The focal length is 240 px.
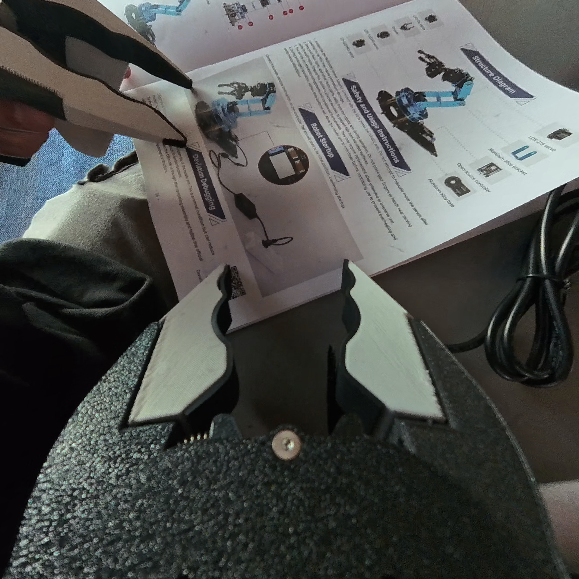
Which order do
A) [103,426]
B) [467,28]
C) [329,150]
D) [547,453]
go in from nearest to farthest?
[103,426] < [547,453] < [329,150] < [467,28]

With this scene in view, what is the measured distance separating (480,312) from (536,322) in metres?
0.024

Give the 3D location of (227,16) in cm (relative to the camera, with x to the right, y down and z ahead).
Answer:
(-5.1, -22.5, 20.0)

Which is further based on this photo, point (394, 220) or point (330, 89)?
point (330, 89)

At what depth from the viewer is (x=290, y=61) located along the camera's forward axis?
0.191 meters

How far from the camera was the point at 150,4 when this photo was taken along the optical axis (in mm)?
203

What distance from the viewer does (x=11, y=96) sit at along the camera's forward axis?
0.122 m

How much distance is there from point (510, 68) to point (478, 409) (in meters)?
0.265

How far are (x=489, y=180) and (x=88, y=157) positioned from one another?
1.418m

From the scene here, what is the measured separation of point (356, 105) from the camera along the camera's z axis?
180 mm

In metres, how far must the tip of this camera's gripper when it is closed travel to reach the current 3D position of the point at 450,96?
0.177

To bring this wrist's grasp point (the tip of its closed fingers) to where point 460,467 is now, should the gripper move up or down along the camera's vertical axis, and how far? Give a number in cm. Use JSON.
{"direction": "down", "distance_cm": 5.3}

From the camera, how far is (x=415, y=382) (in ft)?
0.225

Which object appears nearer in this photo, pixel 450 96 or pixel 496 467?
pixel 496 467

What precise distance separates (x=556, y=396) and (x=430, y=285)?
0.280 feet

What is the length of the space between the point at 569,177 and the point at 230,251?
20.1 centimetres

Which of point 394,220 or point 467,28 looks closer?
point 394,220

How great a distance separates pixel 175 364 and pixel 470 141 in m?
0.223

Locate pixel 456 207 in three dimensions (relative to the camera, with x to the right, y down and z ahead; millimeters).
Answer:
(106, -52, 155)

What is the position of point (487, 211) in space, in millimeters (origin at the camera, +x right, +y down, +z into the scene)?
(121, -48, 148)

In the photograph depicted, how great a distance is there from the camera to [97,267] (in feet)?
0.873

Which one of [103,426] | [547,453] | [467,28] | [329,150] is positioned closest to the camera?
[103,426]

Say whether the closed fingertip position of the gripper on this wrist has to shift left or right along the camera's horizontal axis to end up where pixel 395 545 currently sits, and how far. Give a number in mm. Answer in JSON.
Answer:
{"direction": "right", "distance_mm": 18}

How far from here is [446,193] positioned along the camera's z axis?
0.159 metres

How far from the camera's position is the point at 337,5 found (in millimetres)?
203

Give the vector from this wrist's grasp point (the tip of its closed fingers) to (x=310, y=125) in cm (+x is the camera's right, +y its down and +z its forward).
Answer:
(1.6, -10.5, 2.5)

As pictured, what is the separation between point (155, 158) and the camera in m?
0.175
